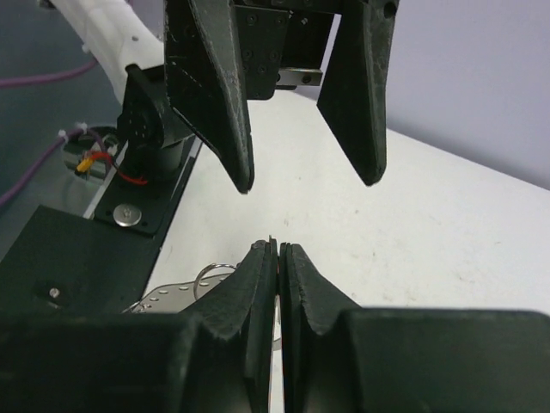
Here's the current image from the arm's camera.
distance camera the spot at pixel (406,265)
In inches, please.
20.7 in from the camera.
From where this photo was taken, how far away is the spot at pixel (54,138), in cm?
It's 45.4 cm away.
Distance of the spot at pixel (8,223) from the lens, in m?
Looks like 0.381 m.
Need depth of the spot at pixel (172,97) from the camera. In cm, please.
The spot at pixel (172,97) sits about 18.4 cm away.
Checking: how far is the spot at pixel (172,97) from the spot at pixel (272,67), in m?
About 0.057 m.
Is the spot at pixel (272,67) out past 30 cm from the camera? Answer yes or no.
No
